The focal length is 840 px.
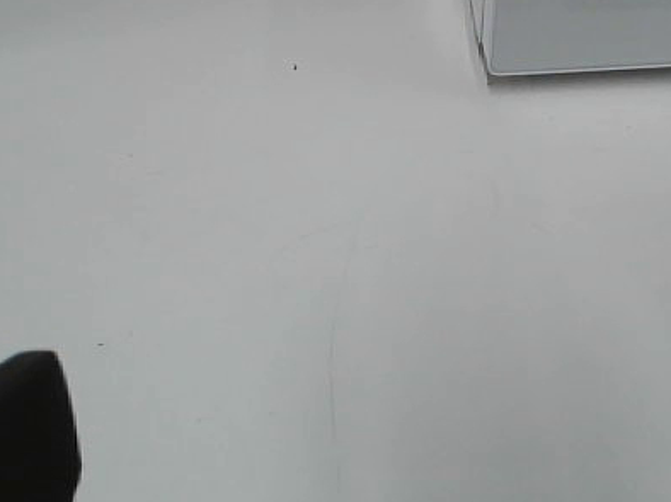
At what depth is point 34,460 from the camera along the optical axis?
0.112 meters

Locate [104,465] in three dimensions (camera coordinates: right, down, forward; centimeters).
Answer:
(-10.2, 9.6, 38.8)

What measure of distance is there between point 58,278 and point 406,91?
23.7cm

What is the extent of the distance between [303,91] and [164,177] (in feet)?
0.356

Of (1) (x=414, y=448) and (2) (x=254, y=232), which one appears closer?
(1) (x=414, y=448)

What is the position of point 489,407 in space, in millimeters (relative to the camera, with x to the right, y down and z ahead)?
(72, 73, 388)

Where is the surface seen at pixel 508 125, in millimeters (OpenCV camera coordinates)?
(106, -78, 509)

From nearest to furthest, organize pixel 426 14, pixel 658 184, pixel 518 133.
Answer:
pixel 658 184
pixel 518 133
pixel 426 14

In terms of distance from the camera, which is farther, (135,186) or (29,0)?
(29,0)

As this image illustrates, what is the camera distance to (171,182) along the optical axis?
0.501 m

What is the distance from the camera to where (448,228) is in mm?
460

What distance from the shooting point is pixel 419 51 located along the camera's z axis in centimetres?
56.3

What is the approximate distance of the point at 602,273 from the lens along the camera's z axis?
1.416ft

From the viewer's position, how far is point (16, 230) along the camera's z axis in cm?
48.7

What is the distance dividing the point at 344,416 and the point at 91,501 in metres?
0.115

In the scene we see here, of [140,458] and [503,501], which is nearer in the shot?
[503,501]

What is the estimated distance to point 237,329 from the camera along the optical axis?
429 mm

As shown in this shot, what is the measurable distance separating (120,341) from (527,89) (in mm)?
290

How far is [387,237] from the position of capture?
460 mm

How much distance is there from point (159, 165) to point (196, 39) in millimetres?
124

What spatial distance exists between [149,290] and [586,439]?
233mm

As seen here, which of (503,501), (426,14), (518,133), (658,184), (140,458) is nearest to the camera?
(503,501)

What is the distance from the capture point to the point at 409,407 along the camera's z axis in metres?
0.392
